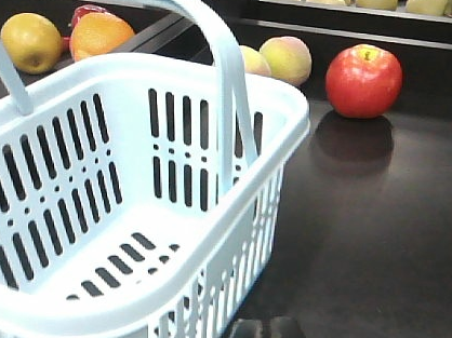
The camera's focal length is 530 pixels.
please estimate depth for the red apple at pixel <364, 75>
68.1 cm.
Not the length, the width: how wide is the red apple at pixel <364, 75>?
9.8 cm.
